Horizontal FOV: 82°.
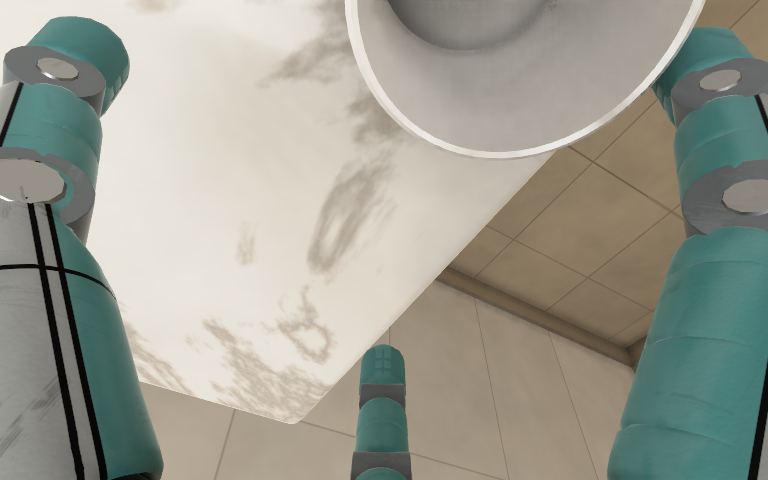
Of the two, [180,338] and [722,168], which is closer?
[722,168]

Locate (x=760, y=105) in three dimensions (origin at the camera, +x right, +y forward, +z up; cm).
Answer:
(6.6, 7.7, 2.3)

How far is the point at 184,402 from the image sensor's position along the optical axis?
2.336 ft

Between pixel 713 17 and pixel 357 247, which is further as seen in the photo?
pixel 713 17

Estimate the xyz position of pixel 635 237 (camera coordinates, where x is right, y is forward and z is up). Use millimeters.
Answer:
(725, 1283, 7)

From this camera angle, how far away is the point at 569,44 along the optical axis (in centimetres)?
12.7

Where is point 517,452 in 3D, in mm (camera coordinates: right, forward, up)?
(305, 1016, -485)

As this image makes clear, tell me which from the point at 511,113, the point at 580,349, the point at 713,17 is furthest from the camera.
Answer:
the point at 580,349

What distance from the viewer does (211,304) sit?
26.5 centimetres

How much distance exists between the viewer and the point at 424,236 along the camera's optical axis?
22.9cm

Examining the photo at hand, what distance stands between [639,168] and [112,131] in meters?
1.226

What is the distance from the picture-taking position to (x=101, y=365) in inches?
2.16

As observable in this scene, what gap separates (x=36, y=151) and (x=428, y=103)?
85 millimetres

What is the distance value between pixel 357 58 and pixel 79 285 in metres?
0.066

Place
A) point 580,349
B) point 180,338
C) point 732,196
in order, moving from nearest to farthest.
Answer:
point 732,196 → point 180,338 → point 580,349

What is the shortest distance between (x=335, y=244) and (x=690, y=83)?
171 millimetres

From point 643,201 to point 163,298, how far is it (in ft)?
4.141

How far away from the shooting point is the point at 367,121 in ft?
0.619

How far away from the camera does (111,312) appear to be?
6.2 cm

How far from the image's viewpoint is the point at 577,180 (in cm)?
116.2

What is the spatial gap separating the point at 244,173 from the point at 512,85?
127 millimetres

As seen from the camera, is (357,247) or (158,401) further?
(158,401)

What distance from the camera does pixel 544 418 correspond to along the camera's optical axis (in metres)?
1.145
